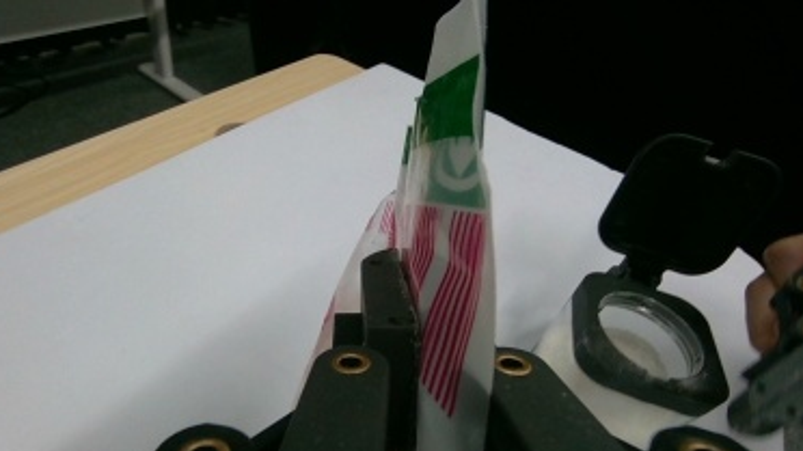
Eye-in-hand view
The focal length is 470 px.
need width of the black lid
In mm, please. Tell me briefly.
Somewhere near 73 mm.

